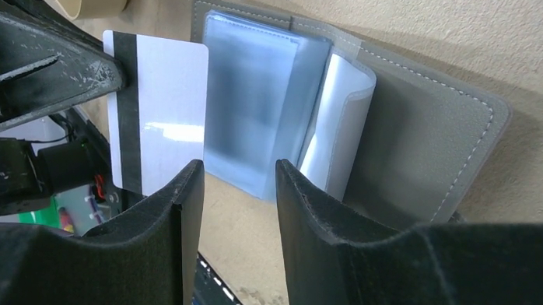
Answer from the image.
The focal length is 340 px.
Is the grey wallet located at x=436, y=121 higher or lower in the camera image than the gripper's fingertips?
higher
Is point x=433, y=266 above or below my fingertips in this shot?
below
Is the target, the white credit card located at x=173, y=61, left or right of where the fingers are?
left
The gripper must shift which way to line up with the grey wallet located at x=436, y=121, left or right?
right
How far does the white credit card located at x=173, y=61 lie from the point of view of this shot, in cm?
15.0
